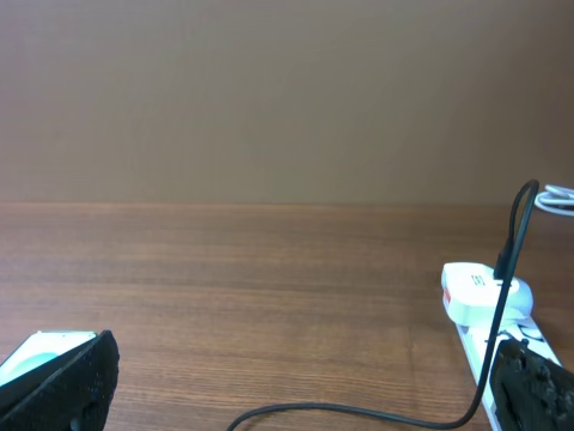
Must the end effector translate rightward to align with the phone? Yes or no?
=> No
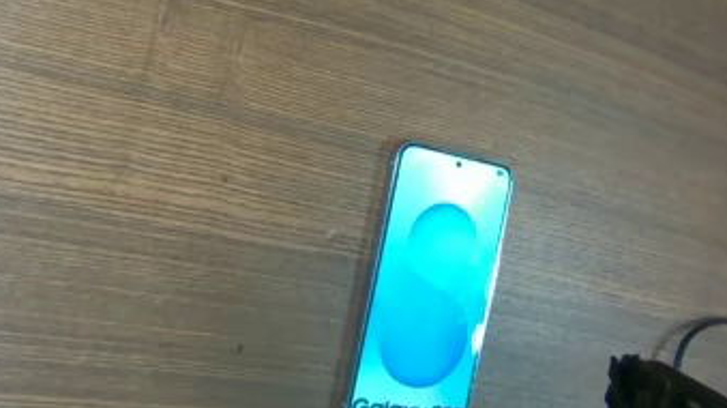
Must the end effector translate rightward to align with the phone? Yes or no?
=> Yes
